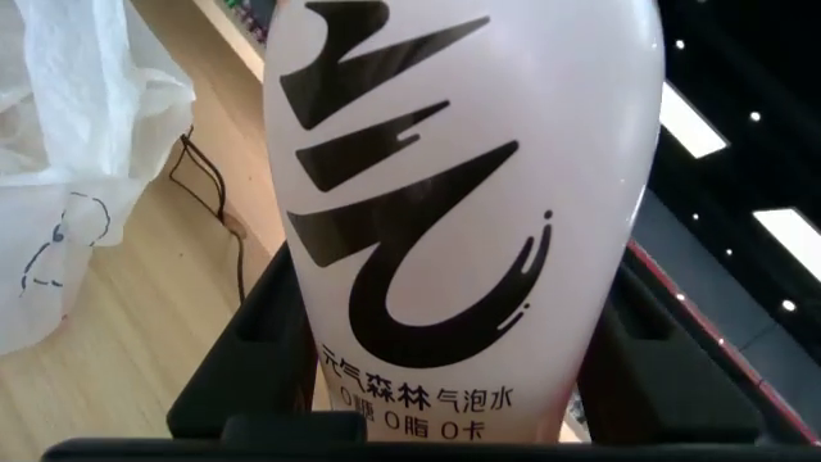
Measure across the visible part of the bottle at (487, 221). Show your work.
Real size: about 5.8 cm
Edge pixels: (282, 221), (631, 221)
Size in pixels = 631 - 282 = 349 px
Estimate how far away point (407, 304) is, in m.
0.067
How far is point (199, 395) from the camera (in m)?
0.066
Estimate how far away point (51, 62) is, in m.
0.264
